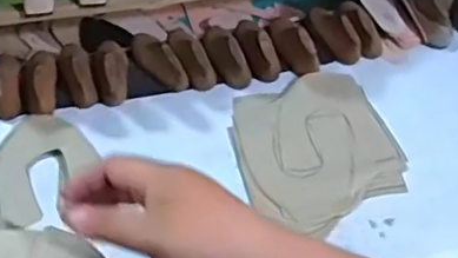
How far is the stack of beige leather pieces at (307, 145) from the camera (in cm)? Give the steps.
Endpoints: (246, 191), (397, 140)
True size ≈ 22.4 cm
Size in the image = √((397 − 246)² + (191 − 140)²) = 159 px
Focal length ≈ 660 px
Depth = focal length × true size / size in the image = 660 × 22.4 / 159 = 93.0 cm
